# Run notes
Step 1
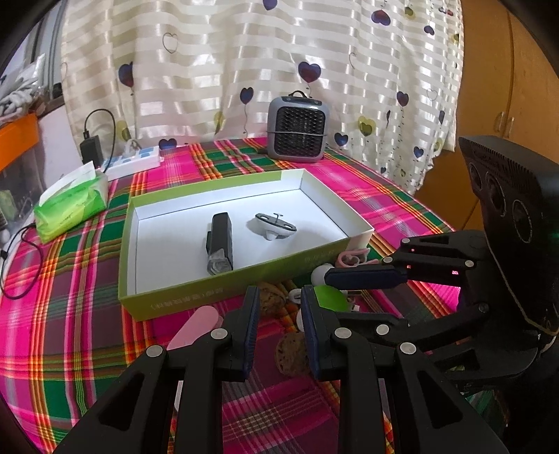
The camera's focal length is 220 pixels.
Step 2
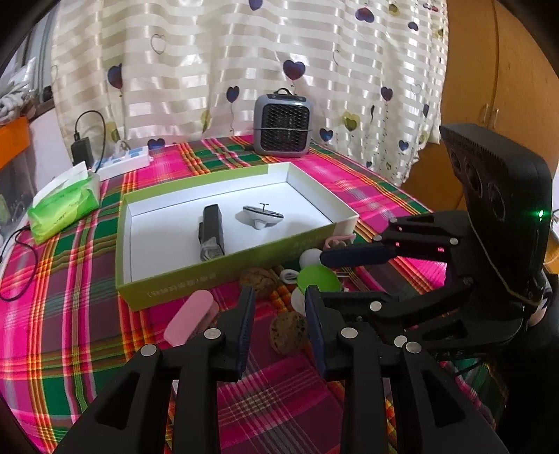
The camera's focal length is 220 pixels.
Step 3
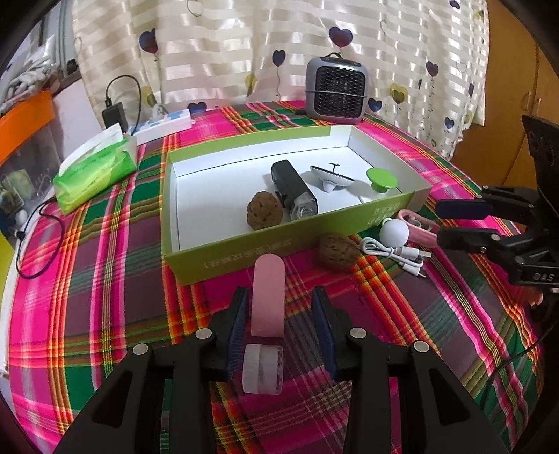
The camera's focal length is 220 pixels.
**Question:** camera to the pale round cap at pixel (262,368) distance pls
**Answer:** ~85 millimetres

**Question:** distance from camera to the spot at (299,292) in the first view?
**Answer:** ~171 millimetres

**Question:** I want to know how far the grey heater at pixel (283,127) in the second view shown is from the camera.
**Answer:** ~385 millimetres

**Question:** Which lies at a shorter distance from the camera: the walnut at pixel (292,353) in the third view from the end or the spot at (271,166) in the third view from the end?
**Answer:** the walnut at pixel (292,353) in the third view from the end

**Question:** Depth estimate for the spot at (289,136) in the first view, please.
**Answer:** ~379 millimetres

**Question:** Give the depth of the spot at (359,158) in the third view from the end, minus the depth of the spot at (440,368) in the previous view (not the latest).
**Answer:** 655 millimetres

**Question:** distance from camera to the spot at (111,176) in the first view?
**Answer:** ~315 millimetres

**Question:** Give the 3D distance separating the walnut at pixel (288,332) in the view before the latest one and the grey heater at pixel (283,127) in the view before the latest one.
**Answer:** ~376 millimetres

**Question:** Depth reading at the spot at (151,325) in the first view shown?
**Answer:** ~141 millimetres

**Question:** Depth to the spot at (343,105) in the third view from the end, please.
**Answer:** ~524 millimetres

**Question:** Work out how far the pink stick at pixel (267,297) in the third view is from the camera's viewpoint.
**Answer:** ~114 millimetres

